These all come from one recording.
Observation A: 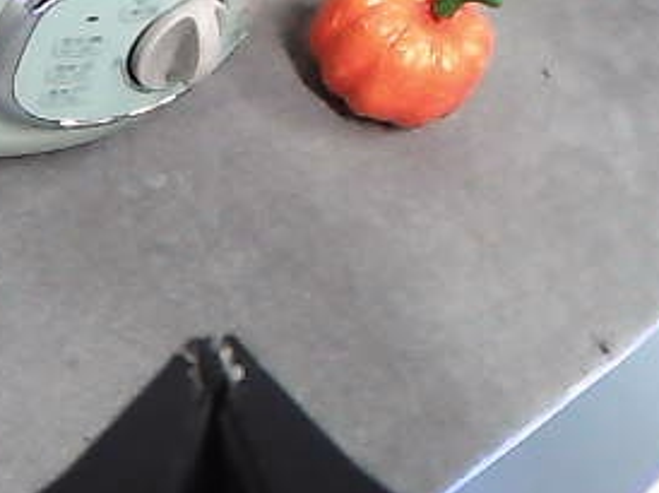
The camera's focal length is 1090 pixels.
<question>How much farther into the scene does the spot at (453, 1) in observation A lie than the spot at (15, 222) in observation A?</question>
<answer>Around 7.9 centimeters.</answer>
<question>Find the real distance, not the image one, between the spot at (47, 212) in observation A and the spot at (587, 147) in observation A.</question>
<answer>Around 28.7 centimeters.</answer>
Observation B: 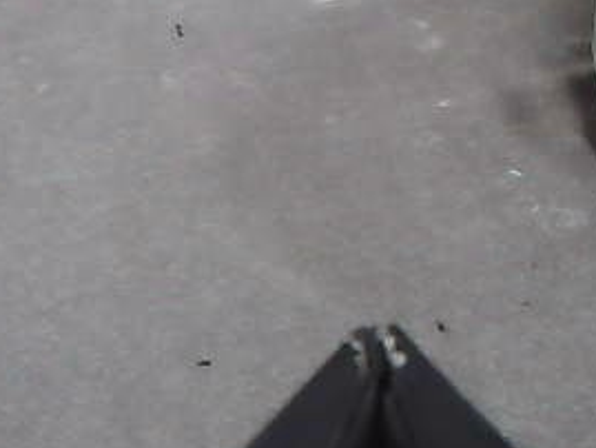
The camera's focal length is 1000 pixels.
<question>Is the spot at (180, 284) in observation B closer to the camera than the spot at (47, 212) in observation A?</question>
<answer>Yes.</answer>
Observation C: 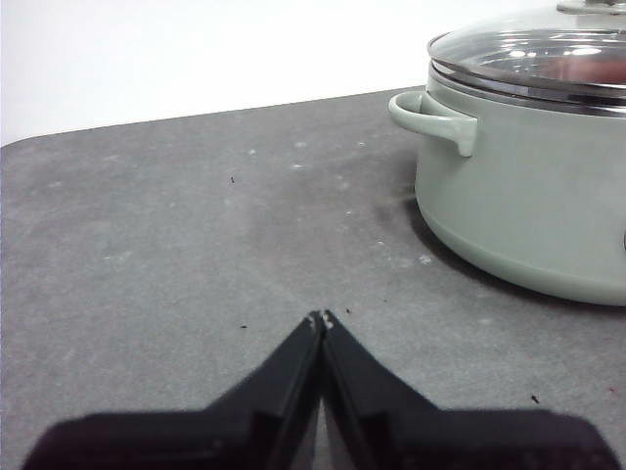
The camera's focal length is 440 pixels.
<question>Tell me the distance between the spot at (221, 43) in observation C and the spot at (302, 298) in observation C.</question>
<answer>Around 53.2 centimeters.</answer>
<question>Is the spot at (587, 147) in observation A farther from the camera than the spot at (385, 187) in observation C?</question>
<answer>Yes.</answer>
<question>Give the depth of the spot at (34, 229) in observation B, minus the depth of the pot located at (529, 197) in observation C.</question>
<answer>11.8 centimeters.</answer>
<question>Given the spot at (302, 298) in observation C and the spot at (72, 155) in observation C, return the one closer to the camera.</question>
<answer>The spot at (302, 298) in observation C.</answer>
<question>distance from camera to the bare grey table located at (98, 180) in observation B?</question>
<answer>Around 40.3 centimeters.</answer>
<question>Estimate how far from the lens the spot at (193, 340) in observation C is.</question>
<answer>Around 29.8 centimeters.</answer>
